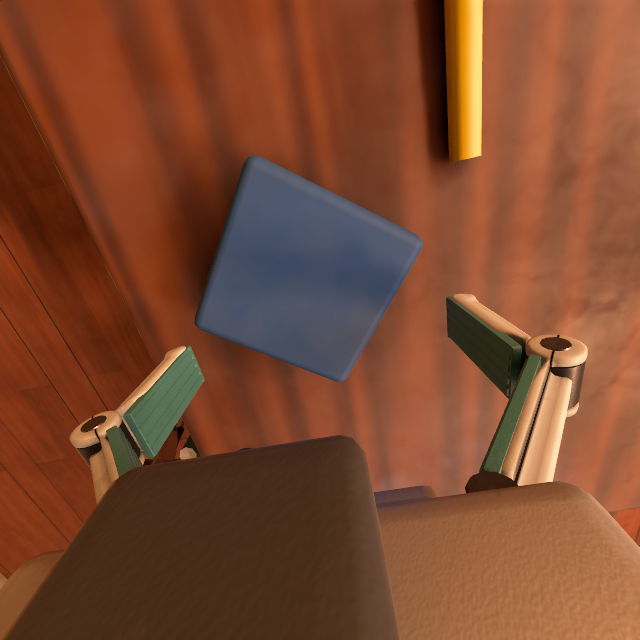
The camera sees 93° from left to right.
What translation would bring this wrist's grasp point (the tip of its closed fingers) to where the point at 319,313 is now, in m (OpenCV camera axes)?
(0.001, -0.015, -0.003)

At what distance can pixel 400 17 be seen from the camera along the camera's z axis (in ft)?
0.480

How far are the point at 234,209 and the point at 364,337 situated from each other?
9.8 cm

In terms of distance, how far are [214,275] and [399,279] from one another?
100 millimetres

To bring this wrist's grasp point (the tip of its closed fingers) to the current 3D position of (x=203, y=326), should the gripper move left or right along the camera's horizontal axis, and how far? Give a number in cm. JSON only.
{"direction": "left", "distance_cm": 6.6}

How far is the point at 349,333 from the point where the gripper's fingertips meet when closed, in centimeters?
1.9

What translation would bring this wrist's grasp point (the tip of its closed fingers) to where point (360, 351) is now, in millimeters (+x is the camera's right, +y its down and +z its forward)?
(25, 8, 9)

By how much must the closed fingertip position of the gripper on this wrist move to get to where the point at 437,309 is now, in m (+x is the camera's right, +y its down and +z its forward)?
(0.082, -0.019, 0.034)

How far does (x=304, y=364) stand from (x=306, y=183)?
100 mm

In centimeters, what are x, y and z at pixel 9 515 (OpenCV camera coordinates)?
(-150.1, 94.5, 145.2)

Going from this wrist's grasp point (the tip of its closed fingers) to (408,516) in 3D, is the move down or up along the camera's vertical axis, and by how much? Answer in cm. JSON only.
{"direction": "down", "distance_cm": 1.8}

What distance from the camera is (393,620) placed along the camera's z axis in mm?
21

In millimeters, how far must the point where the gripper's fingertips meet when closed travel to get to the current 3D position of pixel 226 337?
54

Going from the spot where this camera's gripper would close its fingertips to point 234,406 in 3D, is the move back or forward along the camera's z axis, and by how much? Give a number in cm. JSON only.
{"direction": "forward", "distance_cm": 6.6}

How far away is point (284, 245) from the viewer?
15.5 centimetres

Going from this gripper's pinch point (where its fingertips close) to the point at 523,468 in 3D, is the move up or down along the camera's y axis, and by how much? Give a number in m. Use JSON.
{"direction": "down", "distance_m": 0.024}

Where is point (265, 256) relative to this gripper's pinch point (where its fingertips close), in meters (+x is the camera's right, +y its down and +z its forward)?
(-0.028, -0.045, -0.016)

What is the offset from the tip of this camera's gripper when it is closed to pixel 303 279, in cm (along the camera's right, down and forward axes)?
(-0.8, -3.3, -1.1)

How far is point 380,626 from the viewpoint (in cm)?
2.0

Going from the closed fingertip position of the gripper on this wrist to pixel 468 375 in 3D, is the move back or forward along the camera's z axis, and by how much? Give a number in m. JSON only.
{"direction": "forward", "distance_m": 0.055}
